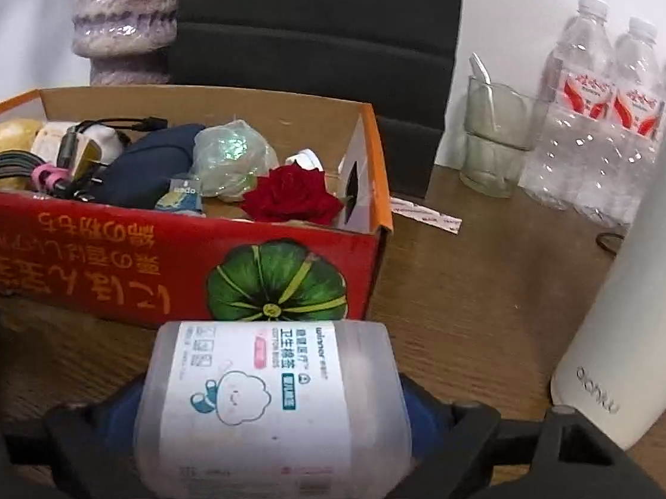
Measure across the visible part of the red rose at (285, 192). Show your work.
Actual span ≈ 5.3 cm
Edges: (249, 191), (333, 195)
Span in pixels = √((333 - 249)² + (195 - 191)²) = 84 px
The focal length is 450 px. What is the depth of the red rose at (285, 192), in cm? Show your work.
Distance = focal length × actual span / span in pixels = 450 × 5.3 / 84 = 28.4 cm
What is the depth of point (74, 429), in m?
0.077
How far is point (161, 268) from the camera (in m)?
0.176
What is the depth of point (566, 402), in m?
0.168
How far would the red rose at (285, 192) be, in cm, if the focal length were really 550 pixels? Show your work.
Distance = focal length × actual span / span in pixels = 550 × 5.3 / 84 = 34.7 cm
